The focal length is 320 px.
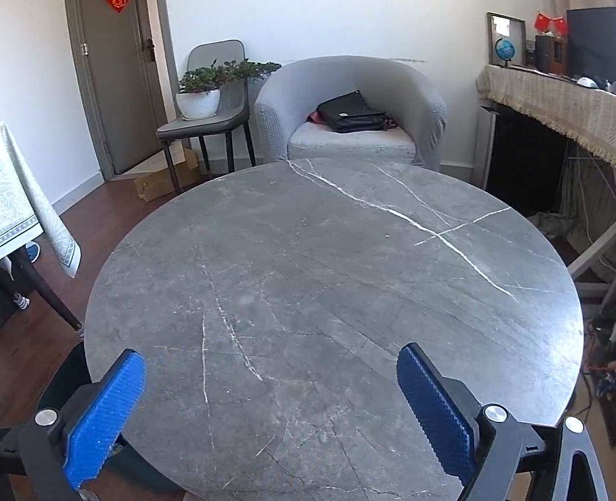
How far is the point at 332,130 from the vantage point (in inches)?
50.53

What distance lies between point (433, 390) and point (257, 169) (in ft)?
1.467

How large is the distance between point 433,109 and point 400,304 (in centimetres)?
98.5

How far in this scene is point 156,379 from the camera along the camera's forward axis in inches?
7.14

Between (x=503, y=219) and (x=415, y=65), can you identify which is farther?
(x=415, y=65)

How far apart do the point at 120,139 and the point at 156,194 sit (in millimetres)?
962

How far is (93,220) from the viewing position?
1.590m

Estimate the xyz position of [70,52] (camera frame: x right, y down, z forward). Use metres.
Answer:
(-1.652, -1.473, 1.509)

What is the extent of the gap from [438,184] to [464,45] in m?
1.461

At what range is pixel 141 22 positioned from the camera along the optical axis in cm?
203.5

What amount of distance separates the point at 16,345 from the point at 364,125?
5.377 feet

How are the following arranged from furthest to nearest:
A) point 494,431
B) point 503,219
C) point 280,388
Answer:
point 503,219, point 280,388, point 494,431

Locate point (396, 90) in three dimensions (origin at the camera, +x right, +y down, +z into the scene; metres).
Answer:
(0.401, -0.686, 1.238)

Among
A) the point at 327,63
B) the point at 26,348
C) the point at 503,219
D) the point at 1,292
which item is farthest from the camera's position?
the point at 327,63

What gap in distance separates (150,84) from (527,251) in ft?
9.963

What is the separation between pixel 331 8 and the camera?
1.306 metres

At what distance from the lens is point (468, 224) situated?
32.5 cm

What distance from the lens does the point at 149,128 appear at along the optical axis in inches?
97.23

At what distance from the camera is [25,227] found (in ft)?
1.652

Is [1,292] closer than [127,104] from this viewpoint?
Yes

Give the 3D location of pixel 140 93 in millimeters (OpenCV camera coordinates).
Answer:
(-1412, -1384, 2281)

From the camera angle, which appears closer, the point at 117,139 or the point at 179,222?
the point at 179,222

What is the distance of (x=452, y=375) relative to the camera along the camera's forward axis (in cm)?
17.8
